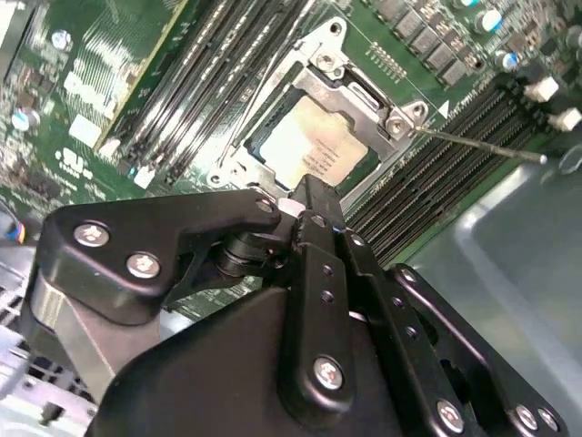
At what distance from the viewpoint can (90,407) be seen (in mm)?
175

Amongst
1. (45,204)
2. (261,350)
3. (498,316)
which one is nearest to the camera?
(261,350)

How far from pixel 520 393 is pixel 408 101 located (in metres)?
0.135

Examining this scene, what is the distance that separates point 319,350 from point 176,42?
14.0 centimetres

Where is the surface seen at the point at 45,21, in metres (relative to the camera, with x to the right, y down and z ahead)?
(-0.110, -0.088, 0.160)

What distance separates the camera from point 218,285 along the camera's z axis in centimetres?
10.5

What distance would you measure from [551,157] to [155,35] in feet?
0.668

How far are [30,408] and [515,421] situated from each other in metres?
0.190

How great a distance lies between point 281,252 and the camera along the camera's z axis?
11.6 centimetres

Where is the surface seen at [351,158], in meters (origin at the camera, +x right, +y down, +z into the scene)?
(0.031, -0.029, 0.182)

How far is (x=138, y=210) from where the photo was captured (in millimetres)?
82

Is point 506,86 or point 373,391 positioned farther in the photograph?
point 506,86

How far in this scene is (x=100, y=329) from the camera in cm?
6.5

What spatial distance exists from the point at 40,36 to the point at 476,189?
231 millimetres

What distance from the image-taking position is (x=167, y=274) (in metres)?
0.070

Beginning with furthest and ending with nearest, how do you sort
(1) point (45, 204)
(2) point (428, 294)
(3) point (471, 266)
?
(1) point (45, 204), (3) point (471, 266), (2) point (428, 294)

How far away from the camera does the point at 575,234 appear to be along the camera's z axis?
0.497 feet

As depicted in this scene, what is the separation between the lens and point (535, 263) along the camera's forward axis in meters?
0.157

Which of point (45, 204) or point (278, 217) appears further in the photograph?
point (45, 204)

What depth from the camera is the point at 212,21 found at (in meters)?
0.158

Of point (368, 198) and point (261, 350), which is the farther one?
point (368, 198)

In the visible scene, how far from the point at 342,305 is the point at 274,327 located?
0.056ft

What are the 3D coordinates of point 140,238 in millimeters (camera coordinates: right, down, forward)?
(-31, 4, 75)
